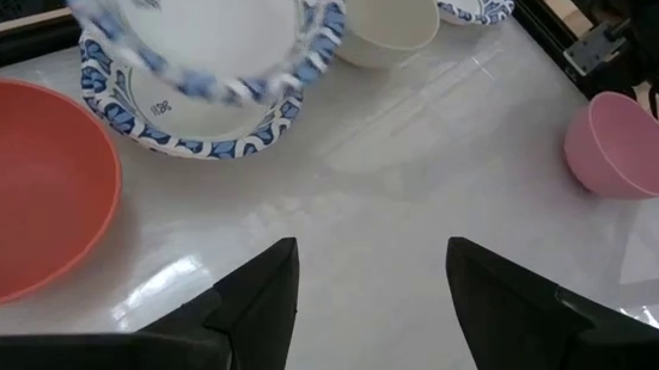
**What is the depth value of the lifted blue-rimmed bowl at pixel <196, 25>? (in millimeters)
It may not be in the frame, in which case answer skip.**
250 millimetres.

